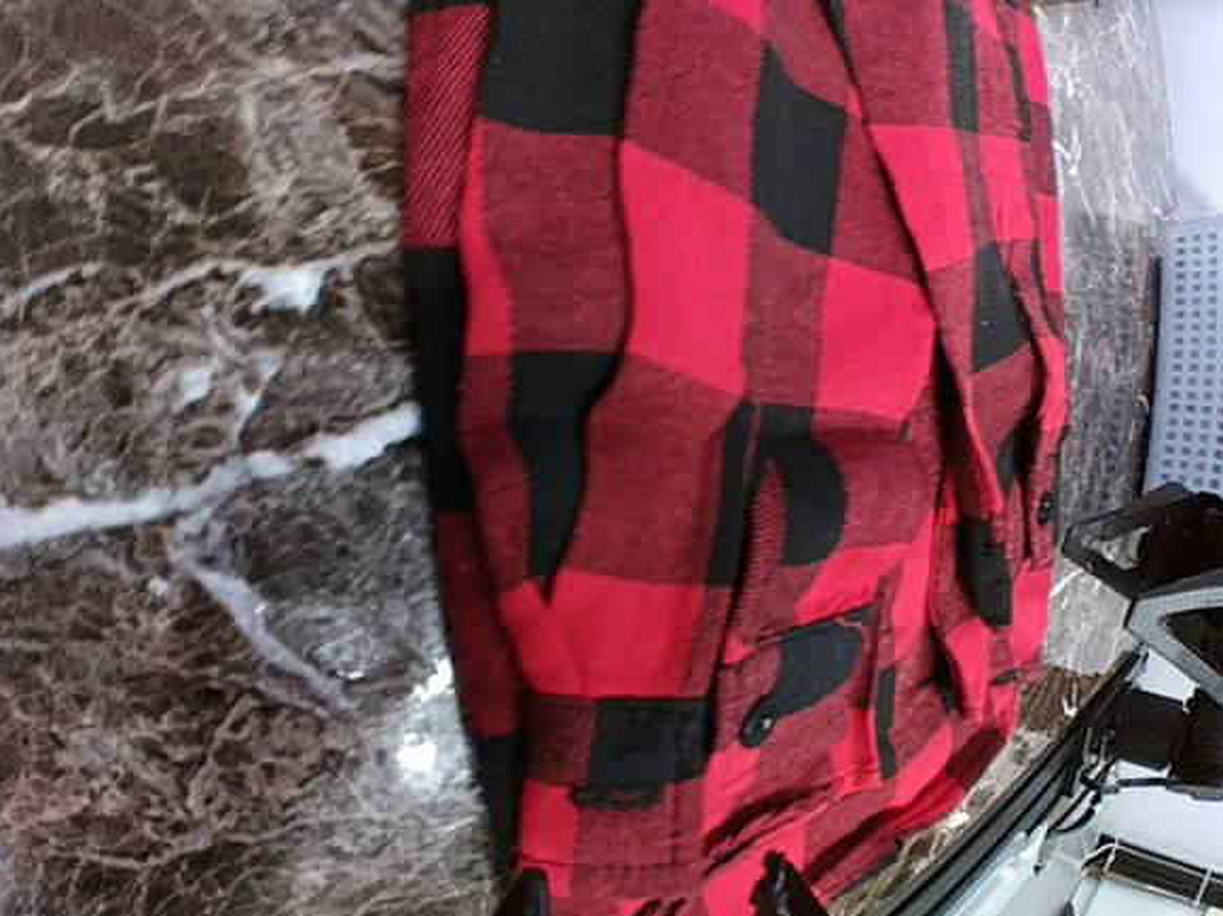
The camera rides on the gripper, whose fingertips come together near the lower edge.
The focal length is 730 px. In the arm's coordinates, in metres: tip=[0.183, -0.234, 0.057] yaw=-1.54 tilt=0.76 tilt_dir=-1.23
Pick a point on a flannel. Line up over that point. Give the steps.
Flannel: pixel (735, 254)
Where the gripper would land: (521, 797)
Offset right in the picture ≈ 0.049 m
Offset up in the picture ≈ 0.092 m
Picture right, in the arm's axes = (cos(yaw), sin(yaw)) = (cos(-1.54), sin(-1.54)) = (0.031, -1.000)
Picture up, in the arm's axes = (-sin(yaw), cos(yaw)) = (1.000, 0.031)
Move = offset right · picture right + offset up · picture up = 0.049 · (0.031, -1.000) + 0.092 · (1.000, 0.031) = (0.094, -0.046) m
Goal = tip + move = (0.183, -0.234) + (0.094, -0.046) = (0.277, -0.280) m
Distance to move = √(0.094² + (-0.046)²) = 0.105 m
Already lined up (within 0.02 m)? 0.105 ≥ 0.02, so no
